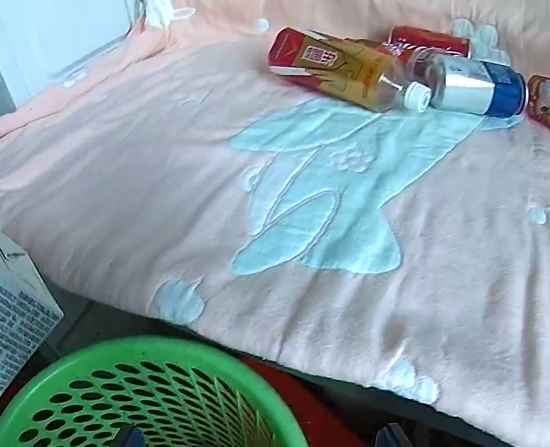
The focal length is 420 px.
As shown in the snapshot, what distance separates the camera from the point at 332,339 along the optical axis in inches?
8.62

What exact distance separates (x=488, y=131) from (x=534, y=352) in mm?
280

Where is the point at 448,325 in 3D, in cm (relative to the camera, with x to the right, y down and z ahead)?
(10.6, 5.8, 23.7)

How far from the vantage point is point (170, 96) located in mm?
501

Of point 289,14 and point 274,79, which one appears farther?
point 289,14

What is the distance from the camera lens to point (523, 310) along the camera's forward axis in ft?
0.787

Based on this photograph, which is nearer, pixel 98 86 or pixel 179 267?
pixel 179 267

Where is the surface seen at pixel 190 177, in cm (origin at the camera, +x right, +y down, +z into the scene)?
(-7.2, -4.1, 36.4)

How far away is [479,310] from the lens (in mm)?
244

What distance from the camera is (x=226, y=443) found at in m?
0.394

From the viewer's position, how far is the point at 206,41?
658 mm

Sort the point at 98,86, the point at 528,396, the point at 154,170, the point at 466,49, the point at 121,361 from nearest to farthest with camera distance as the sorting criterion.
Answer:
1. the point at 528,396
2. the point at 121,361
3. the point at 154,170
4. the point at 466,49
5. the point at 98,86

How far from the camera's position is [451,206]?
32.0cm

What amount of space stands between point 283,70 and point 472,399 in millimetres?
389

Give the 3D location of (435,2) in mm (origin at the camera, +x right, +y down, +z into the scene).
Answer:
(212, -311, 487)

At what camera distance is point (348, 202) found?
328 millimetres

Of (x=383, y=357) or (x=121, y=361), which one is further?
(x=121, y=361)

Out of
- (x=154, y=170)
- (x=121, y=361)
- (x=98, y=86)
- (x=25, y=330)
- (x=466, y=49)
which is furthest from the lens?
(x=98, y=86)

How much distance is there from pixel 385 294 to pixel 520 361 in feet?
0.310

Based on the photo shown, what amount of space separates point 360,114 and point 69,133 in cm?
32.8

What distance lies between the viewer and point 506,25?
0.453m

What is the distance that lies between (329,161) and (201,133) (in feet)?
0.443

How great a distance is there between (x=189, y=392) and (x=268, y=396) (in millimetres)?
102
